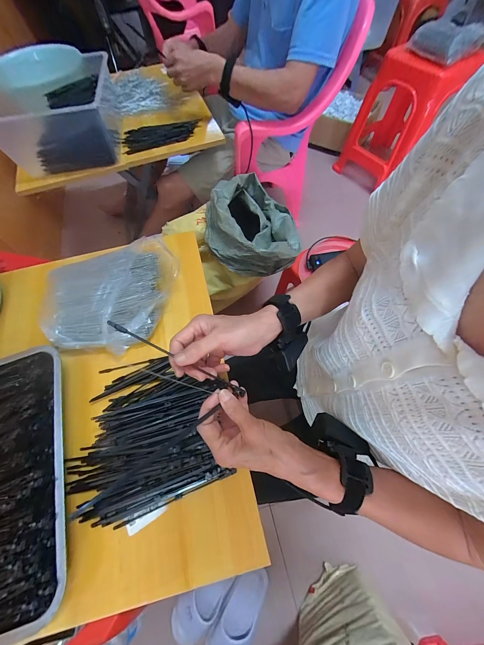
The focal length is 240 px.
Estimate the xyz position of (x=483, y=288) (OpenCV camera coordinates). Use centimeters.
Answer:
(15.7, -2.2, 15.9)

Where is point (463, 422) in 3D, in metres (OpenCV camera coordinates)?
(0.157, 0.071, 0.173)

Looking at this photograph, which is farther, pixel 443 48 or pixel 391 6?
pixel 391 6

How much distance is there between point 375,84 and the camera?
3.469ft

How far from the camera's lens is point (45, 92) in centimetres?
61.9

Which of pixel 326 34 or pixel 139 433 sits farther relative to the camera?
pixel 326 34

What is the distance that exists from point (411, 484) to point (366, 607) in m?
0.532

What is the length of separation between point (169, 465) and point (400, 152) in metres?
1.476

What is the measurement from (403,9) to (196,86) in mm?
1948

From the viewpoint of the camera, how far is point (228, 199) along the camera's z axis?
2.087 feet

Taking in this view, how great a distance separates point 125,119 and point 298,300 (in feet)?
2.599

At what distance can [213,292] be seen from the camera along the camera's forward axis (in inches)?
27.51

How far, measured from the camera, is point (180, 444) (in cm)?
35.0

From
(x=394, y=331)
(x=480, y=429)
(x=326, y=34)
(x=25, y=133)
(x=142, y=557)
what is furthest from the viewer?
(x=326, y=34)

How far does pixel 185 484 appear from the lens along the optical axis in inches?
13.36

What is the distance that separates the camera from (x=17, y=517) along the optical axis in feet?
0.973

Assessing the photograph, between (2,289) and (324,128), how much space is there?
1716mm

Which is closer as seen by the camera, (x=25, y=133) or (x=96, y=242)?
(x=25, y=133)

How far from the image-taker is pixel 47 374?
376 millimetres

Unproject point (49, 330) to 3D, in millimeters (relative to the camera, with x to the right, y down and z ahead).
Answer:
(-324, 14, 411)

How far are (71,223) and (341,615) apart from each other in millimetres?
1536

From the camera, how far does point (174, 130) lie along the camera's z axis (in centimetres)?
68.4

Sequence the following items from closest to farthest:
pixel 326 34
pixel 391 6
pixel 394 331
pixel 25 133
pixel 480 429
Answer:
pixel 480 429, pixel 394 331, pixel 25 133, pixel 326 34, pixel 391 6
